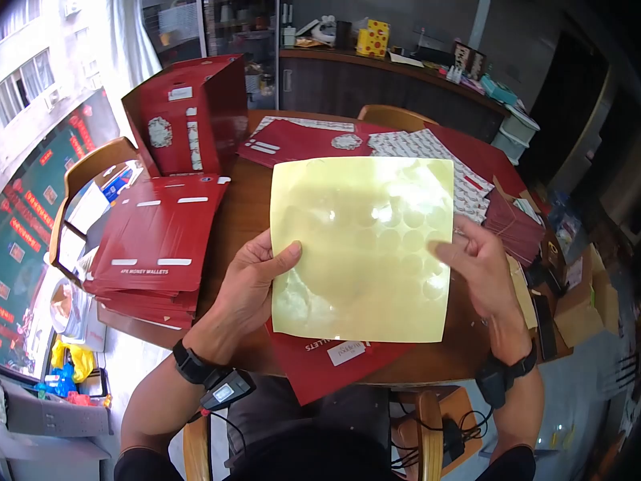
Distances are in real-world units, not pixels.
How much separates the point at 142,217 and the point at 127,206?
6.7cm

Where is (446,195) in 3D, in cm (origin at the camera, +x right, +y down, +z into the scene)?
(14.5, -5.2, 25.3)

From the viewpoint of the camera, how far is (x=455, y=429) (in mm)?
479

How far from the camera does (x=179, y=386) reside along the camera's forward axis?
21.3 centimetres

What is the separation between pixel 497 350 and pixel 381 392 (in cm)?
39.5

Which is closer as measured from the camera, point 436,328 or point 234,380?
point 234,380

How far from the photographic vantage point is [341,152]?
0.51m

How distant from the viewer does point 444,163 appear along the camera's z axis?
0.24 metres

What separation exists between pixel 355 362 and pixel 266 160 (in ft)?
1.44

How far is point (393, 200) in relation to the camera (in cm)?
26.3

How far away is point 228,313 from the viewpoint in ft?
0.80

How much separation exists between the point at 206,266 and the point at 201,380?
213 millimetres

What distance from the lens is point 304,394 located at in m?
0.29

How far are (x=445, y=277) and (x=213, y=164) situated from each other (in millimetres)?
444

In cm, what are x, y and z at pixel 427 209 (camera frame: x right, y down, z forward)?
(12.2, -3.6, 26.0)

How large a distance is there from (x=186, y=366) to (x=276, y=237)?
188 millimetres

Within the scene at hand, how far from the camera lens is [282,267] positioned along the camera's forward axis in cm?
27.4

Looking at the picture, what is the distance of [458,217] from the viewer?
0.27m

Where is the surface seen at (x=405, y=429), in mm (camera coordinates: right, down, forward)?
(251, 519, 506)
